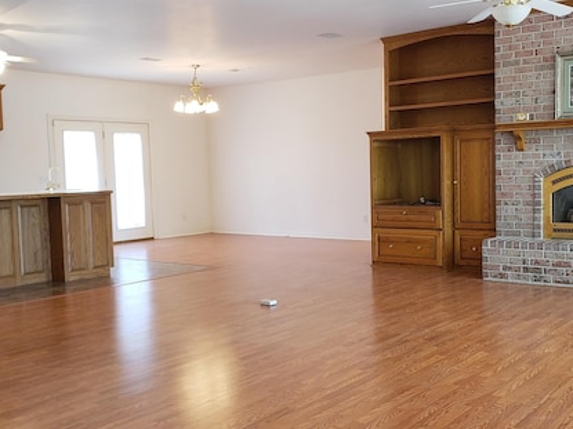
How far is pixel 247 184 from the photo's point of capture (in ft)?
40.1

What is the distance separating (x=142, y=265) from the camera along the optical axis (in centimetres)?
841

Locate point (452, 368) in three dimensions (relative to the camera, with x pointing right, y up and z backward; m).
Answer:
(0.93, -0.87, -3.77)

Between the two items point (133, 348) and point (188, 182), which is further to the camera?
point (188, 182)

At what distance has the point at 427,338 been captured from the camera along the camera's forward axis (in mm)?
4453

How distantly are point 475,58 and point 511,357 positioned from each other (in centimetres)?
465

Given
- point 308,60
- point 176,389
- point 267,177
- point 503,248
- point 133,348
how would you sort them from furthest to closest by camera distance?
point 267,177, point 308,60, point 503,248, point 133,348, point 176,389

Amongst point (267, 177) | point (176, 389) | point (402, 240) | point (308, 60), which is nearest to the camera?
point (176, 389)

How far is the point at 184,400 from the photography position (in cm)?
339

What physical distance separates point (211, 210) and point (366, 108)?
13.1ft

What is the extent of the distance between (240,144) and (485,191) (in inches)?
231

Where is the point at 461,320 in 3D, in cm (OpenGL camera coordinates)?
(129, -78, -493)

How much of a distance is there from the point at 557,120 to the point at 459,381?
149 inches

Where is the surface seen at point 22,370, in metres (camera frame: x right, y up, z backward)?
(-1.55, -0.92, -4.04)

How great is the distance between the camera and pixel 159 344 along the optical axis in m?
4.54

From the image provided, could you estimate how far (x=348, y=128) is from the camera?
10.6 metres

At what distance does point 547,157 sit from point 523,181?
33 cm

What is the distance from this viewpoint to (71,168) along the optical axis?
10596mm

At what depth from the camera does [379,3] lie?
6.29 metres

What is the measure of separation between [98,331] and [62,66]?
5.77 m

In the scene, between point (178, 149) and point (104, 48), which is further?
point (178, 149)

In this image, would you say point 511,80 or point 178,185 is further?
point 178,185

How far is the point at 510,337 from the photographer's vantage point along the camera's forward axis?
4.40 metres
